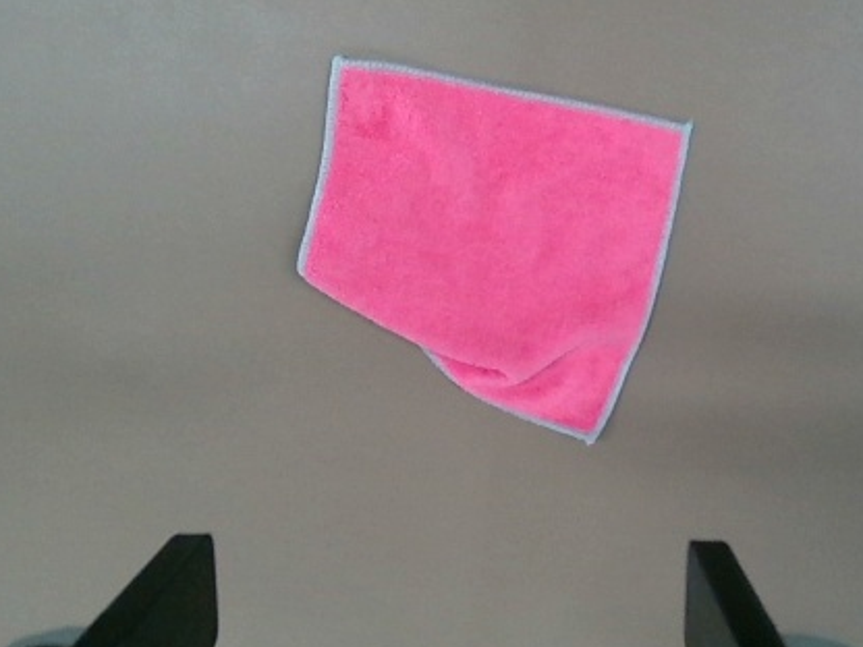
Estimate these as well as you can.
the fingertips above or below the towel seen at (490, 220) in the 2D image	below
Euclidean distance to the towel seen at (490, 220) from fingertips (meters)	0.394
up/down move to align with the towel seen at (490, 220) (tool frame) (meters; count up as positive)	0.045
